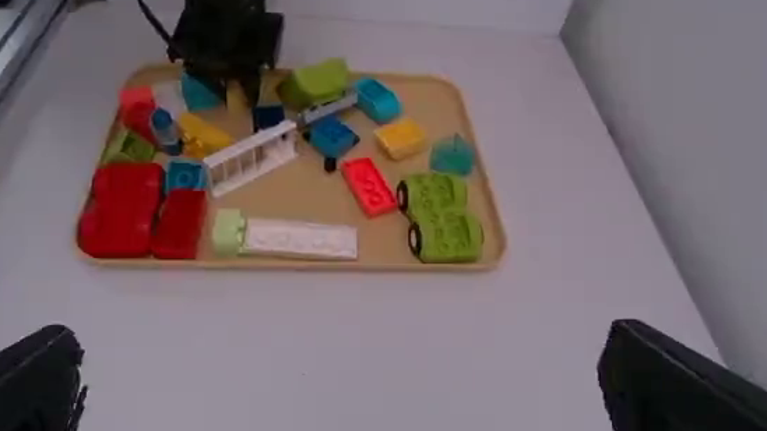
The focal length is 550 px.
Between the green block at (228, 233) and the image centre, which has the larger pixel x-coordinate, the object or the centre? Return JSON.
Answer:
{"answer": "the centre"}
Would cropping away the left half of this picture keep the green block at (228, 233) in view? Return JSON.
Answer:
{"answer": "no"}
